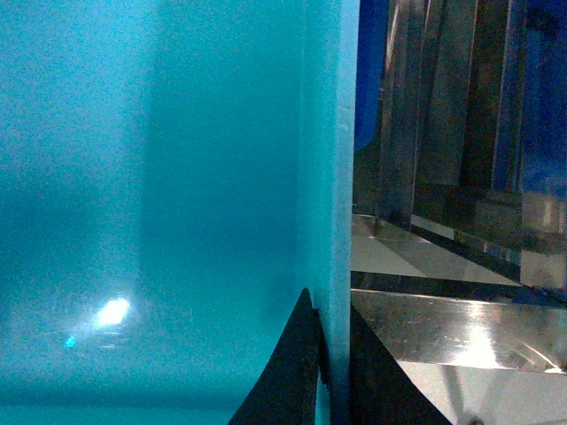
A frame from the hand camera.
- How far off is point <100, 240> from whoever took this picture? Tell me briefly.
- Estimated at 6.5 inches.
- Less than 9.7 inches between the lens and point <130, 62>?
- Yes
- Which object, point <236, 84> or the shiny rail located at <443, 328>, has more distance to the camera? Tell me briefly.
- The shiny rail located at <443, 328> is further away.
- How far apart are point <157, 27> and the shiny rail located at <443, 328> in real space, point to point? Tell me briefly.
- They're about 8.4 inches apart.
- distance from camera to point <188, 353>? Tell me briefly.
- 6.4 inches or so.
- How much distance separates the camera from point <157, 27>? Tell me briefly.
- The camera is 6.7 inches from point <157, 27>.
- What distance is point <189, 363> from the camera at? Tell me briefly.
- About 6.4 inches from the camera.
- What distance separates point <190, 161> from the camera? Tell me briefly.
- I'd estimate 6.4 inches.
